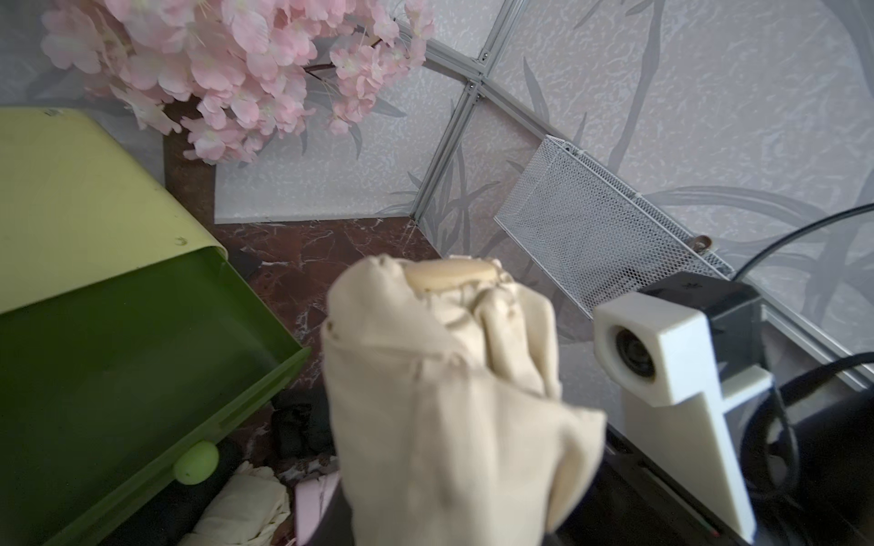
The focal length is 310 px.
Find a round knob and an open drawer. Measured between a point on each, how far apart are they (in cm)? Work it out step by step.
Round knob: at (195, 464), depth ≈ 20.0 cm
Open drawer: at (119, 355), depth ≈ 23.8 cm
Offset in the image plane ≈ 10.7 cm
Depth offset = 23.8 - 20.0 = 3.8 cm
Total distance = sqrt(offset in the image plane^2 + depth offset^2) = sqrt(10.7^2 + 3.8^2) = 11.4 cm
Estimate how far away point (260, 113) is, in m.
0.306
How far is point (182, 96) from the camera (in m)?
0.258
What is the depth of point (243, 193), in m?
0.599
